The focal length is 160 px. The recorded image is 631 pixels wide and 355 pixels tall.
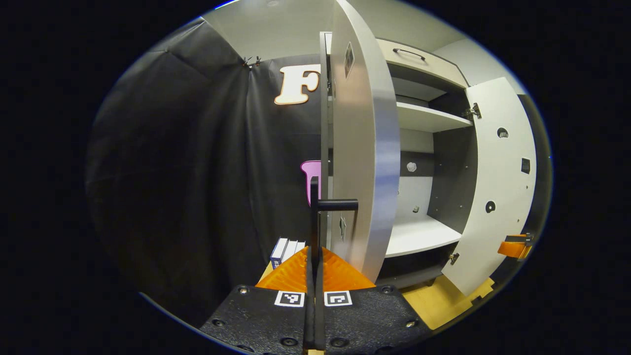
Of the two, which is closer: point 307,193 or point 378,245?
point 378,245

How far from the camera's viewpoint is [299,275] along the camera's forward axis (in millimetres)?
84

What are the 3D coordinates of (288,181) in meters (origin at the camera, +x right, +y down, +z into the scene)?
(-0.135, 0.007, 0.765)

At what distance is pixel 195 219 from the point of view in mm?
408

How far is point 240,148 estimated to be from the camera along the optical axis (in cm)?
70.3

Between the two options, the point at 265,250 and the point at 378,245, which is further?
the point at 265,250

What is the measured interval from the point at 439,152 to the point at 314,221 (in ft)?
2.27

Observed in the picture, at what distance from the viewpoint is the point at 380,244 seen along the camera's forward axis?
3.56 inches

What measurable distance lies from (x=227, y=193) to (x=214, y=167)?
5.90 inches

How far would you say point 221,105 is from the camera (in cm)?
50.8

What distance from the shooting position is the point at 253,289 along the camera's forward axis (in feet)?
0.19

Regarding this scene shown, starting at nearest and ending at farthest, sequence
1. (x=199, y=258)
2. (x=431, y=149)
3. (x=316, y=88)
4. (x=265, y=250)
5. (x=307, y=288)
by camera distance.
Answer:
(x=307, y=288), (x=199, y=258), (x=431, y=149), (x=316, y=88), (x=265, y=250)

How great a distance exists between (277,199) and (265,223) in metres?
0.18

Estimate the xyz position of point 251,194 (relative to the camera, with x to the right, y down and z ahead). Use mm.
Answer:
(-346, 85, 788)

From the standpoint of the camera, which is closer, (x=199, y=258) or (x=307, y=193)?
(x=199, y=258)

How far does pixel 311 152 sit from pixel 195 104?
56.1 cm

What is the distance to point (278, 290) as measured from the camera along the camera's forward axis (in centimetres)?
6.1

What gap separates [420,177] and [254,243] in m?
0.93

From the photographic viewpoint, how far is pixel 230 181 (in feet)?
2.11

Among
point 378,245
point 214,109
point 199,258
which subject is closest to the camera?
point 378,245

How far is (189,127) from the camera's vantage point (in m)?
0.36

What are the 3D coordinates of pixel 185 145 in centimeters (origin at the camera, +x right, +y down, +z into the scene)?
(-41.2, -12.3, 35.8)
